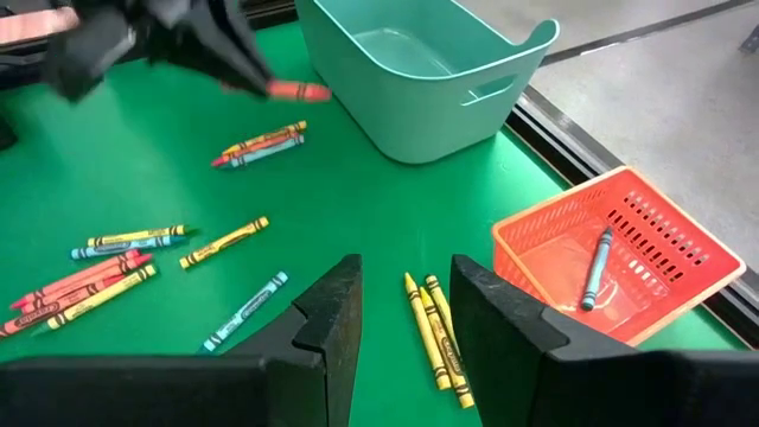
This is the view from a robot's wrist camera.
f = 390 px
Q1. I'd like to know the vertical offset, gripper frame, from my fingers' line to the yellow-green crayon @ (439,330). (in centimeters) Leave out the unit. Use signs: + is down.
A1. +13

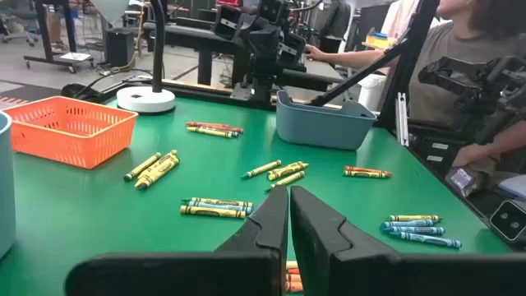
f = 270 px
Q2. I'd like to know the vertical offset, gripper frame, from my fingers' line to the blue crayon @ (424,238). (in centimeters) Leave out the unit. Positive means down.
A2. +17

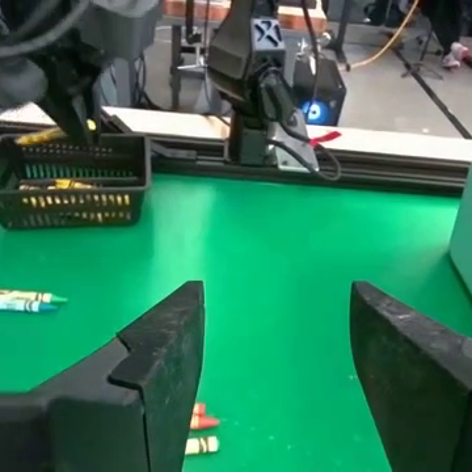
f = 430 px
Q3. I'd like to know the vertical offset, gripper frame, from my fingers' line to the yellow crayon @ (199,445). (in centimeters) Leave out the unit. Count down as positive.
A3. +16

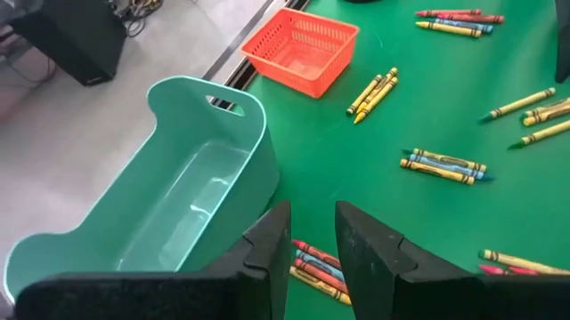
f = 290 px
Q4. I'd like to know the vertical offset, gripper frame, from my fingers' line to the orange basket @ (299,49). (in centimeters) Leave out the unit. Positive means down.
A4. -7

